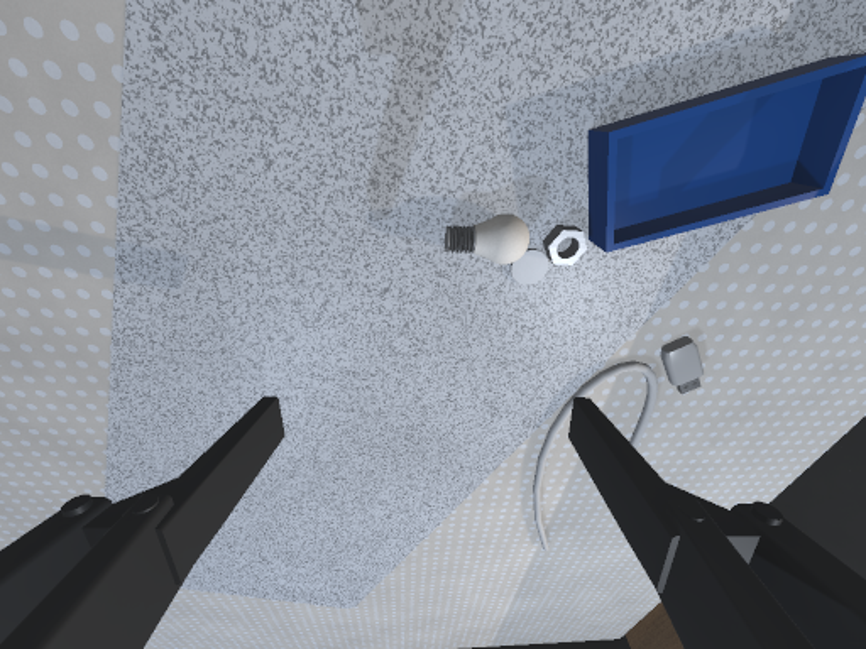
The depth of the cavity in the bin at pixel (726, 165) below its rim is 14 mm.
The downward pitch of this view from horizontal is 57 deg.
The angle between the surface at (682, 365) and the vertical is 89 deg.
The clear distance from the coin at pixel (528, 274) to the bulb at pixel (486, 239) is 7 mm.
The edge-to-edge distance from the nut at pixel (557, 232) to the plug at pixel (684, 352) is 90 mm.
